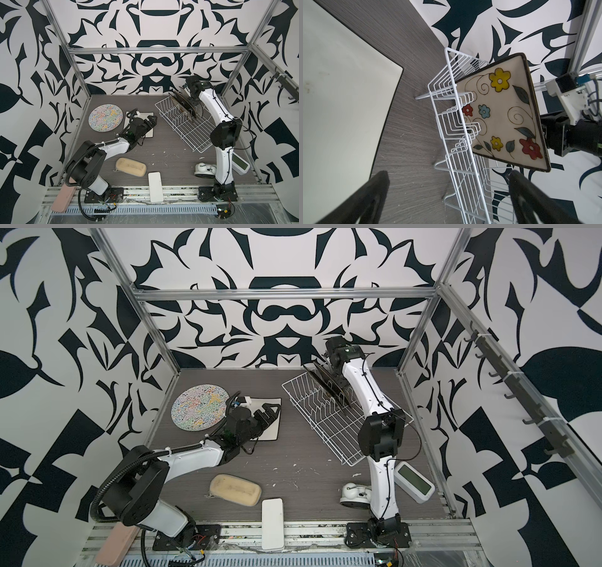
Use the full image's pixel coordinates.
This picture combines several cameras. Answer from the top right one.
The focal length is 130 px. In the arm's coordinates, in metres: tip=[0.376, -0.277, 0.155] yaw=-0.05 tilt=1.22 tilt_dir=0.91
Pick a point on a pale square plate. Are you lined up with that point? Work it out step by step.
Pale square plate: pixel (321, 86)
Where the gripper would land if lowered straight down: (353, 174)
Offset right in the picture ≈ -0.060 m
Offset up in the picture ≈ 0.090 m
Picture right, in the arm's axes = (cos(yaw), sin(yaw)) = (cos(-0.05), sin(-0.05)) = (0.999, -0.050)
Picture up, in the arm's axes = (-sin(yaw), cos(yaw)) = (0.050, 0.999)
Move = offset right × picture right + offset up × picture up = -0.060 × (0.999, -0.050) + 0.090 × (0.050, 0.999) = (-0.055, 0.093) m
New position = tip + move = (0.376, -0.277) + (-0.055, 0.093) = (0.321, -0.184) m
Length of the move = √((-0.055)² + 0.093²) = 0.108 m
Lined up (within 0.02 m)? 0.108 ≥ 0.02, so no
